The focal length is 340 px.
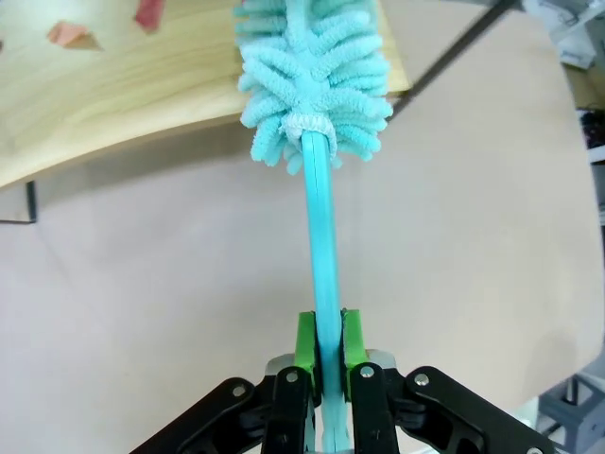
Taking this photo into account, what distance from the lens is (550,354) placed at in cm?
40.7

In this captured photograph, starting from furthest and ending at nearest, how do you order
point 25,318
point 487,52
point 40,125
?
point 487,52 → point 25,318 → point 40,125

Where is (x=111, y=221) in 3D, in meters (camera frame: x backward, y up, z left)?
(-0.338, 0.012, 0.216)

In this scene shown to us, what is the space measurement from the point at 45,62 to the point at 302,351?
0.260 metres

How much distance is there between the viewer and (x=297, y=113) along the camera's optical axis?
127 millimetres

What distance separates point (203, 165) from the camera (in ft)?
1.153

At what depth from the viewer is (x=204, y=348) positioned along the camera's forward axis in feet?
1.148

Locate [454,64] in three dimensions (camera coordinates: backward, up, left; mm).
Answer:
(-387, 221, -195)

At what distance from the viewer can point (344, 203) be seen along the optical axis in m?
0.368

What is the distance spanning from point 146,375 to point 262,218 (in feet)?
0.745

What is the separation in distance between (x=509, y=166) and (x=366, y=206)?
0.703 feet

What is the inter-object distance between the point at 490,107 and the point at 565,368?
428 millimetres

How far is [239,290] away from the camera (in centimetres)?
35.5

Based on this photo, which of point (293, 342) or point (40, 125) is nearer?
point (40, 125)

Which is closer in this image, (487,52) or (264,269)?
(264,269)

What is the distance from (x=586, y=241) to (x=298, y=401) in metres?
0.555

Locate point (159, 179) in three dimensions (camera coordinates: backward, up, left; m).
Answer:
(-0.346, 0.057, 0.158)

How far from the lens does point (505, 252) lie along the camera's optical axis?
1.291ft

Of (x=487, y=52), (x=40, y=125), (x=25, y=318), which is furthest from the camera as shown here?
(x=487, y=52)

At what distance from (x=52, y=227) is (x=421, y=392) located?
41.3 centimetres

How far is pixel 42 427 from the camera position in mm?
320

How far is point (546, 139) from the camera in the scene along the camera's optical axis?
40.6cm

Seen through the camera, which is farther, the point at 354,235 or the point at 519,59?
the point at 519,59
